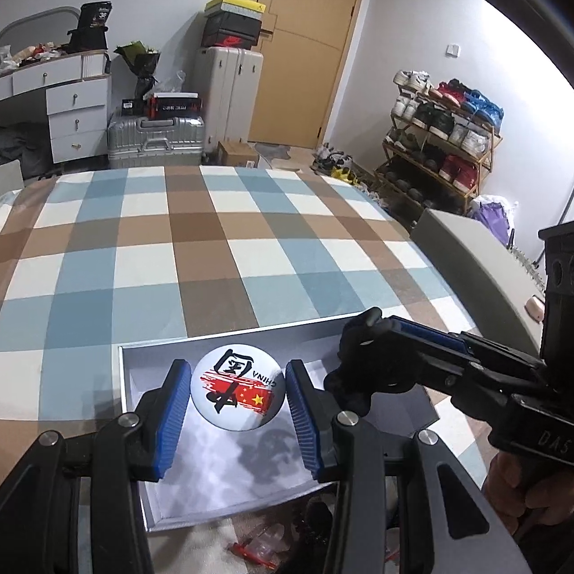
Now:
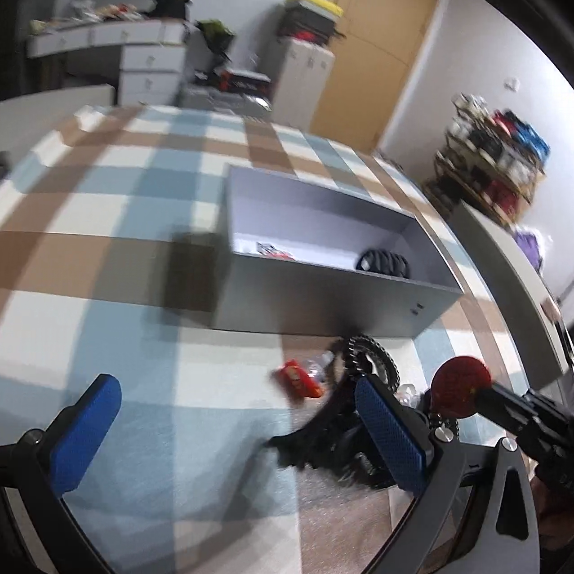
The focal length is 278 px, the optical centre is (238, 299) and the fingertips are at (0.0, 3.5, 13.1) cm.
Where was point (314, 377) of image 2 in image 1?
[264, 557]
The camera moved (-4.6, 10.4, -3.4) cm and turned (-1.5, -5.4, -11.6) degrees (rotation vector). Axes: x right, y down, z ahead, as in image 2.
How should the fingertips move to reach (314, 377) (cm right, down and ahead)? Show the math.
In image 1: (264, 557)
Lens distortion: too large to triangulate
Depth ≈ 14.7 cm
Right of the camera ≈ 4.3 cm
Down from the camera ≈ 4.4 cm
From the fingertips = (right, down, depth) − fingertips = (4.3, 4.4, 14.7) − (0.0, 3.5, 13.1) = (4.3, 0.9, 1.6) cm
Between the fingers? maybe
